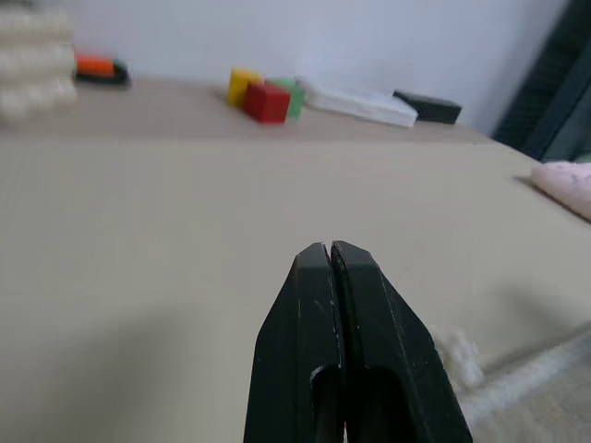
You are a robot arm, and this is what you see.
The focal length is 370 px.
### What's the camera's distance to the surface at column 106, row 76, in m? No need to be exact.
The surface at column 106, row 76 has a depth from the camera of 0.41 metres.

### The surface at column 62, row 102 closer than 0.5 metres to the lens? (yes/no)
Yes

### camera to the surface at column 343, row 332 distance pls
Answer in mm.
The depth of the surface at column 343, row 332 is 66 millimetres.

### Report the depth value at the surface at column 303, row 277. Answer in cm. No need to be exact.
Along the camera's viewing axis, the surface at column 303, row 277 is 8 centimetres out.

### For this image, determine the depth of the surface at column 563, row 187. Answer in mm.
From the lens, the surface at column 563, row 187 is about 479 millimetres away.

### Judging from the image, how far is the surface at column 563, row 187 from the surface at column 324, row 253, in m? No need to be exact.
The straight-line distance between the surface at column 563, row 187 and the surface at column 324, row 253 is 0.53 metres.

